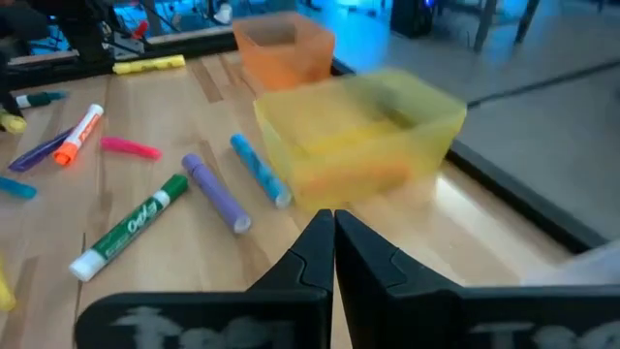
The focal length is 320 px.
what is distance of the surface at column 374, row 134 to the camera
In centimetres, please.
38.8 cm, roughly.
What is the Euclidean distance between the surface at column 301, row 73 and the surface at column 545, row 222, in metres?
Roughly 0.367 m in a straight line.
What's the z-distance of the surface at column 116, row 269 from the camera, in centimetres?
The surface at column 116, row 269 sits about 24.9 cm away.
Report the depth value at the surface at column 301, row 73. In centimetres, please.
Close to 49.2 cm.
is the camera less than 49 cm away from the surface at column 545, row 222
Yes
